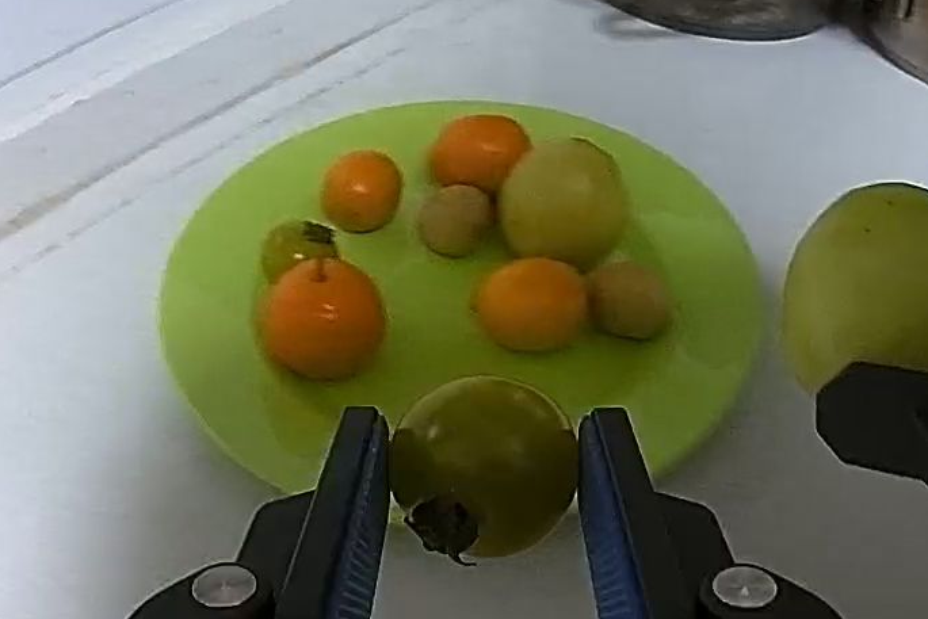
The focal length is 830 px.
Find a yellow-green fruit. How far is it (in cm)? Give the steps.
Pixel: (564, 198)
Opposite edges: (501, 186), (629, 217)
Span in pixels = sqrt((629 - 501)**2 + (217 - 186)**2) = 132 px
True span ~ 4.8 cm
Distance = focal length * true span / span in pixels = 830 * 4.8 / 132 = 30.2 cm
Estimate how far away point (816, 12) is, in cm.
48.7
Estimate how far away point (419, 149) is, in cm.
36.8
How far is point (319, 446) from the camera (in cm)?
24.4
